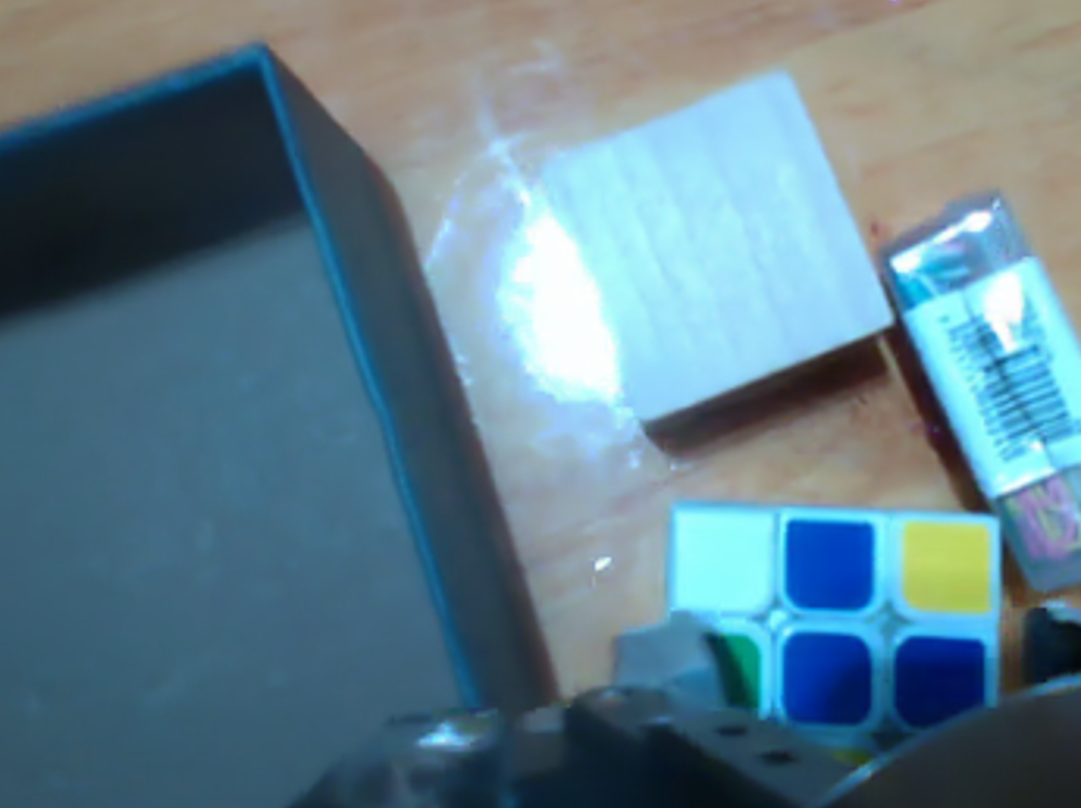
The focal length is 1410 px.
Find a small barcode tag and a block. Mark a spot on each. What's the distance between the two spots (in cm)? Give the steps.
Small barcode tag: pixel (1023, 399), depth ≈ 24.1 cm
Block: pixel (697, 205), depth ≈ 24.9 cm
Offset across the image ≈ 6.4 cm
Depth offset = 24.9 − 24.1 = 0.8 cm
Total distance = √(offset across the image² + depth offset²) = √(6.4² + 0.8²) = 6.4 cm
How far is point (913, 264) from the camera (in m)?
0.25
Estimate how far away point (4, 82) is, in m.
0.31
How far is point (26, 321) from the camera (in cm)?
30.2
